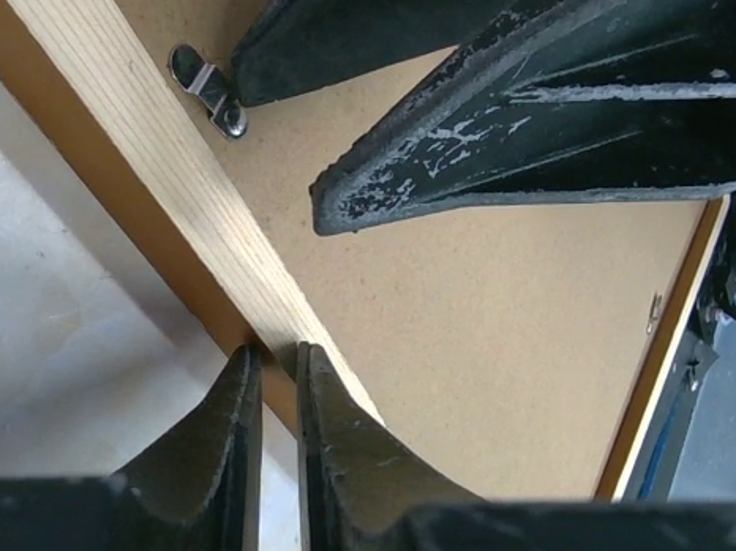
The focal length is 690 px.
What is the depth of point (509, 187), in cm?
12.1
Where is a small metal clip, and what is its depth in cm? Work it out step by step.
Pixel: (199, 78)
Edge pixels: (174, 50), (245, 128)
Size in pixels = √((245 − 174)² + (128 − 50)²) = 105 px
Physical size ≈ 2.2 cm
Distance from the camera = focal length × physical size ÷ size in pixels = 690 × 2.2 ÷ 105 = 14.5 cm
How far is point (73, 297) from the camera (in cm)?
13.1
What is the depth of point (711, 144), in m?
0.123
